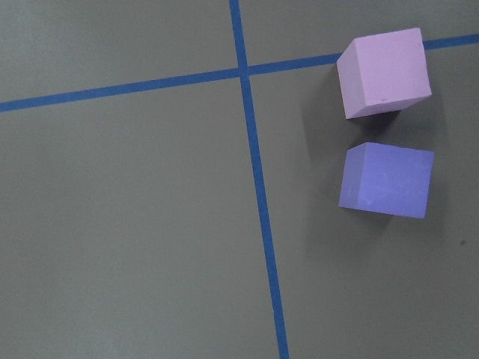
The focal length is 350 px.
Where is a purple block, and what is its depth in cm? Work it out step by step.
Location: (386, 177)
Opposite edges: (343, 172), (428, 185)
Span in pixels = √((428 − 343)² + (185 − 172)²) = 86 px
Actual span ≈ 8.0 cm
Distance from the camera = focal length × actual span / span in pixels = 350 × 8.0 / 86 = 32.6 cm
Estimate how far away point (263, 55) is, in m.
0.373
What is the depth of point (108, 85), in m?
0.374
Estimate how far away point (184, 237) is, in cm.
37.2
